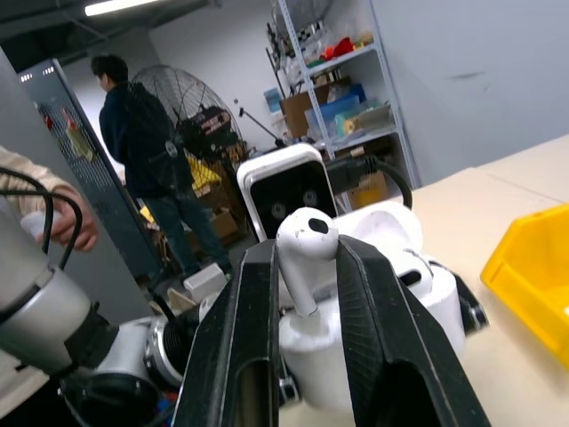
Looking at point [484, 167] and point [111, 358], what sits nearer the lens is point [111, 358].
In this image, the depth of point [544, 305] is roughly 0.24 m.
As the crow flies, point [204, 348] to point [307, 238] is 0.04 m.
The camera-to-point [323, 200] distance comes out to 0.18 m.
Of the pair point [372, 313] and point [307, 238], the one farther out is point [307, 238].
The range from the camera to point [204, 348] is 0.06 m.
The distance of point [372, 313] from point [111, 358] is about 0.27 m.
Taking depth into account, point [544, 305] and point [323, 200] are 0.19 m apart.
